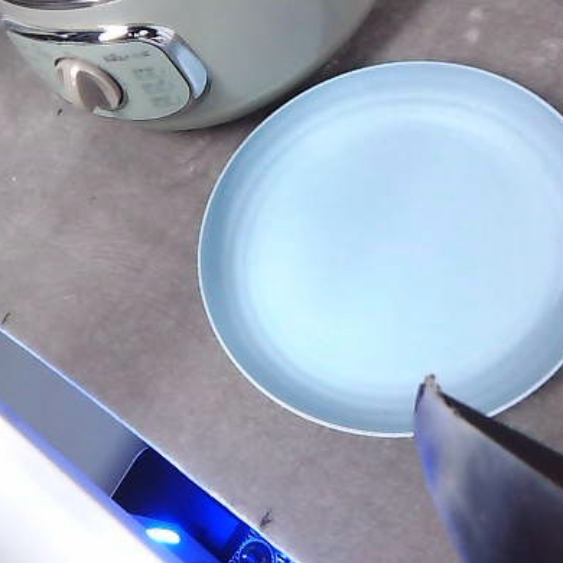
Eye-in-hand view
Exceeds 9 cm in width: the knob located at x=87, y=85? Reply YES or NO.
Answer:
NO
